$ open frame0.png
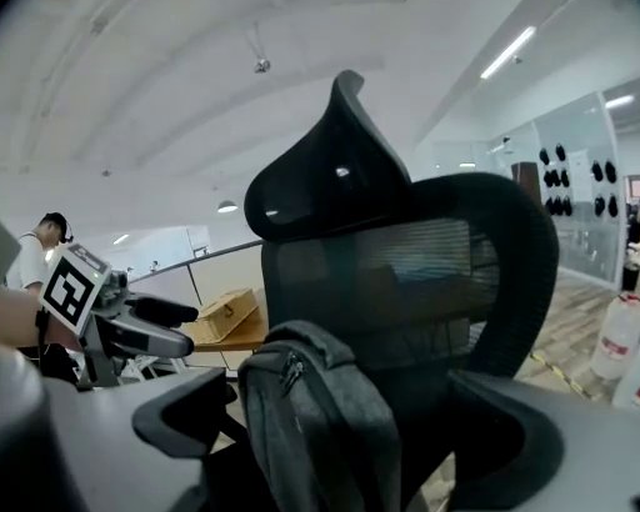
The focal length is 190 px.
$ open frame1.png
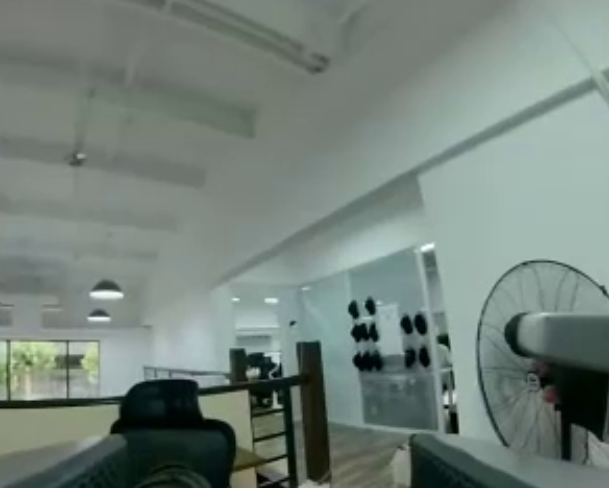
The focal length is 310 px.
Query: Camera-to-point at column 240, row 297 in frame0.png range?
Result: Around 0.68 m.
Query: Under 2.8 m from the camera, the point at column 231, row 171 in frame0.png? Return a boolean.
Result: false
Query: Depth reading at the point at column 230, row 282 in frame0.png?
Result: Approximately 1.17 m.
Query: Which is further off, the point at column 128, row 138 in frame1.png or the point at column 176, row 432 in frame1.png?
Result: That would be the point at column 128, row 138 in frame1.png.
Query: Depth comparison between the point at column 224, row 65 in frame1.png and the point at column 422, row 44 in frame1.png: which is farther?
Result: The point at column 224, row 65 in frame1.png is further.
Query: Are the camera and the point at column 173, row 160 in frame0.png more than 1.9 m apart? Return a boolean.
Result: true
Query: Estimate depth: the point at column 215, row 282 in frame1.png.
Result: It's roughly 4.02 m from the lens.
